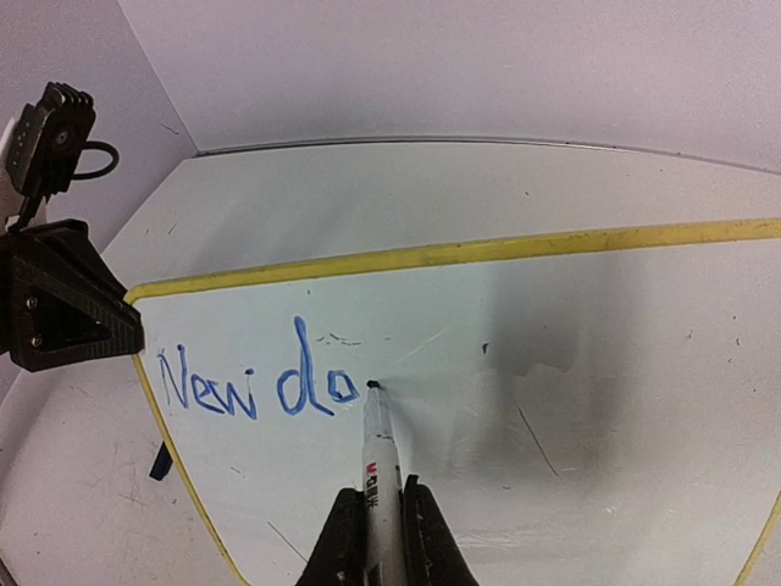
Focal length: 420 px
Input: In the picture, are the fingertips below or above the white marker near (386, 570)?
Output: Above
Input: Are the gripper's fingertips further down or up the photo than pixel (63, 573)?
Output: Up
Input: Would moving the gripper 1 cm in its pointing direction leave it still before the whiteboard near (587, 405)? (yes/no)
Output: Yes
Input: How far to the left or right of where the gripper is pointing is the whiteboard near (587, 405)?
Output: 2.6 in right
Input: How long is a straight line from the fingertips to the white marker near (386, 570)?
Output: Approx. 1.3 in
